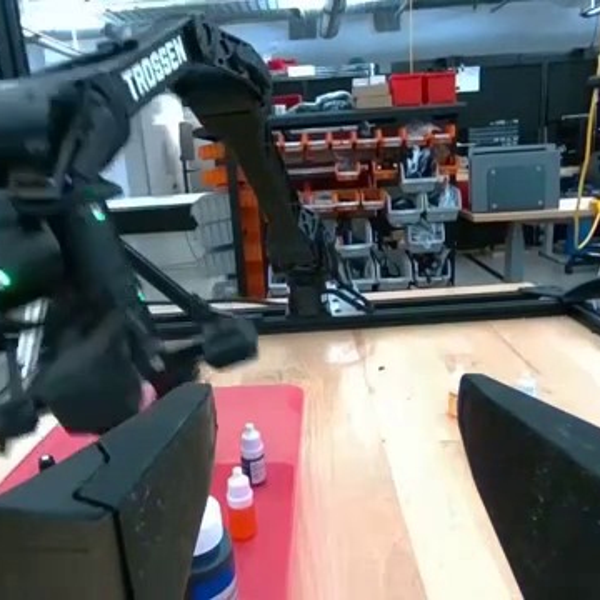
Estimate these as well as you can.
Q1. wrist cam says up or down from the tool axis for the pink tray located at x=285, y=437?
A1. Down

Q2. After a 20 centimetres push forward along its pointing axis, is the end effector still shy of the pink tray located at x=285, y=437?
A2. Yep

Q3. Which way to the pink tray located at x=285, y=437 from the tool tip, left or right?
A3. Left

